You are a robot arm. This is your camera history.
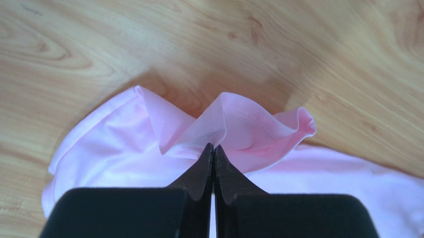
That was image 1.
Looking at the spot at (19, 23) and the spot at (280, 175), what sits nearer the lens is the spot at (19, 23).
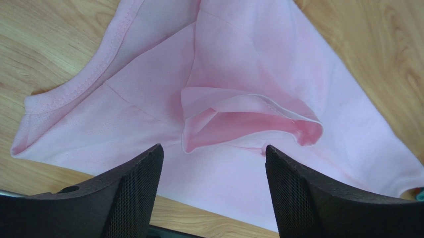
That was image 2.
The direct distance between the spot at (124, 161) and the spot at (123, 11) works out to 13.4 cm.
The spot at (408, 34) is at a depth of 29.7 cm.
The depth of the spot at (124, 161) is 20.9 cm.
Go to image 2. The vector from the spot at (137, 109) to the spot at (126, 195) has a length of 12.3 cm.
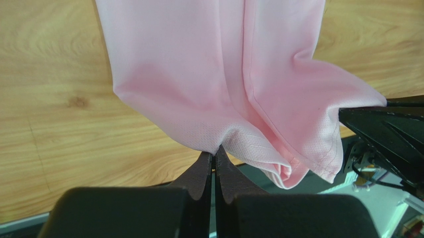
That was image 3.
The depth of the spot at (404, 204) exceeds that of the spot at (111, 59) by 48.1 cm.
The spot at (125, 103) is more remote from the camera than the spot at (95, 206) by 16.7 cm.
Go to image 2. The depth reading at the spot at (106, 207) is 7.0 cm.
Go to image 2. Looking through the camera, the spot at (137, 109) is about 19.7 cm away.
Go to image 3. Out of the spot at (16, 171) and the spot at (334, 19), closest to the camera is the spot at (16, 171).
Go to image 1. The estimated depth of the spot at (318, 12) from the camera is 18.5 cm.
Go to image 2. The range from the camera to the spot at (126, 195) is 8.6 cm.
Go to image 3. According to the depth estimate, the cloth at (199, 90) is 22.5 cm from the camera.
